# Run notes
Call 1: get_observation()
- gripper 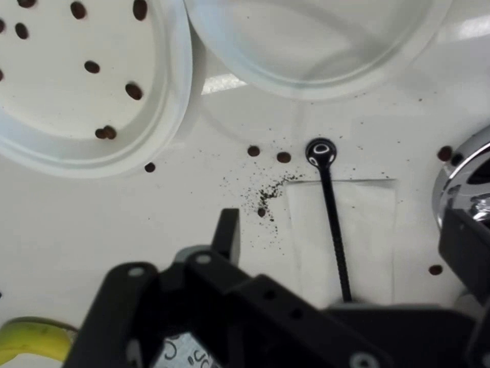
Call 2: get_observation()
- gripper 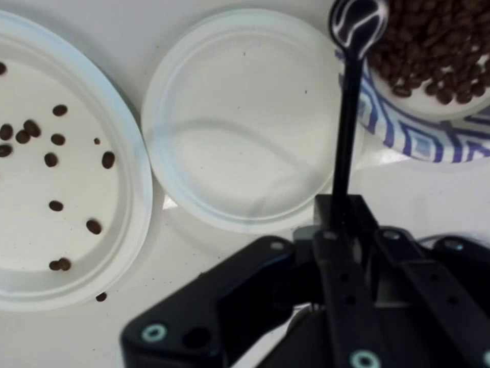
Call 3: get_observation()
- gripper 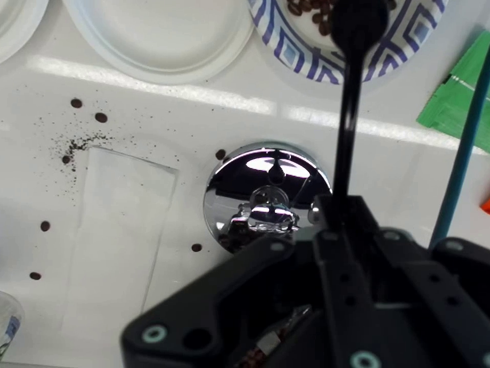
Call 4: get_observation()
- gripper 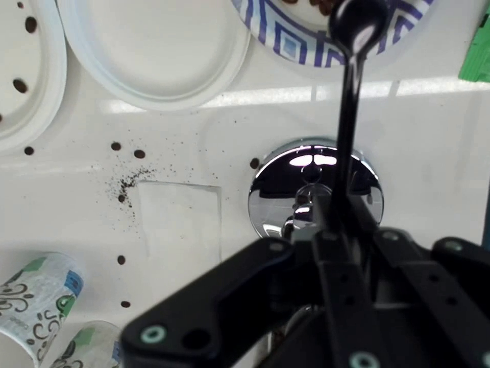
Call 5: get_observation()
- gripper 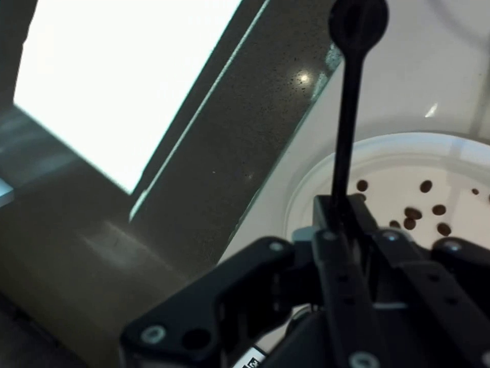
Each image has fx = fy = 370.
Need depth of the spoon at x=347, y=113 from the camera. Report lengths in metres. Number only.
0.135
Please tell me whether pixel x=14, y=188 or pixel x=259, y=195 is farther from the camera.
pixel x=14, y=188
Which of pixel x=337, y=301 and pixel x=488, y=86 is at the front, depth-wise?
pixel x=337, y=301
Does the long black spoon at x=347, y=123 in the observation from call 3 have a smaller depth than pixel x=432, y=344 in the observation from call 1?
no
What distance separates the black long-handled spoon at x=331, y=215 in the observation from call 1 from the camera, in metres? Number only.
0.285
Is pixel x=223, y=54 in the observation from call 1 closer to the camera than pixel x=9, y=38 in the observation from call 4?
yes
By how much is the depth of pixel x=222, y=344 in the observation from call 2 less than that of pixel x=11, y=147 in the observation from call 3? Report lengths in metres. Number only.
0.264
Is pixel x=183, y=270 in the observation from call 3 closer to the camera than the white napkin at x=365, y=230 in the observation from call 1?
no
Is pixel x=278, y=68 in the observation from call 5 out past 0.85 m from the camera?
yes
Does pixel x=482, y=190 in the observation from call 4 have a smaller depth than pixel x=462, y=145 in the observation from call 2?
no
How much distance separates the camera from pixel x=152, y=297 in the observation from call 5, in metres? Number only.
2.474
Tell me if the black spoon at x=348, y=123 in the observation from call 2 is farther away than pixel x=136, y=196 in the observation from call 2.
no
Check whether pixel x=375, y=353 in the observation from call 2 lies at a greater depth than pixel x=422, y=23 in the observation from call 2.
no
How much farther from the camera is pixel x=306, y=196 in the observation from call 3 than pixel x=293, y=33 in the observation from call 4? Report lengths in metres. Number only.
0.087
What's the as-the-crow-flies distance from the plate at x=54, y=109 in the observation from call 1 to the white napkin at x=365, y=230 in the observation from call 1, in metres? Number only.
0.258
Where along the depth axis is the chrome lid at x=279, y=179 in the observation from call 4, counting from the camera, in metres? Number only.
0.343
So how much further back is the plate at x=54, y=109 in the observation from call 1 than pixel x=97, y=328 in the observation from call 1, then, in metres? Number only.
0.206
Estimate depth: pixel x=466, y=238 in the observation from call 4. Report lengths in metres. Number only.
0.358
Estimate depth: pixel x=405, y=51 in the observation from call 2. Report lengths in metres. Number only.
0.233
